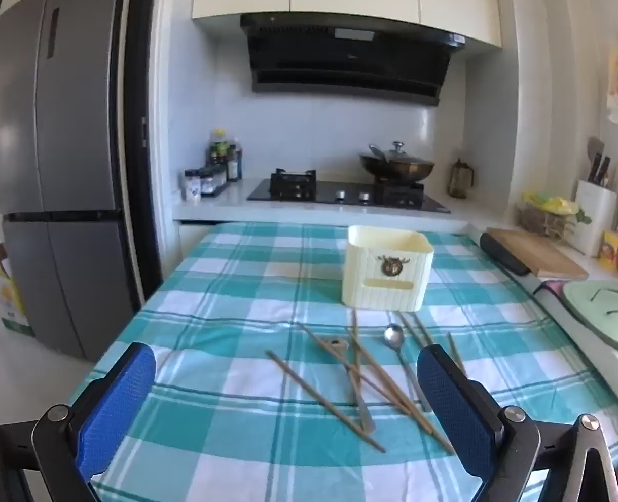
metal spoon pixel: 395,336
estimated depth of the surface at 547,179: 991 millimetres
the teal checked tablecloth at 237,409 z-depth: 346 millimetres
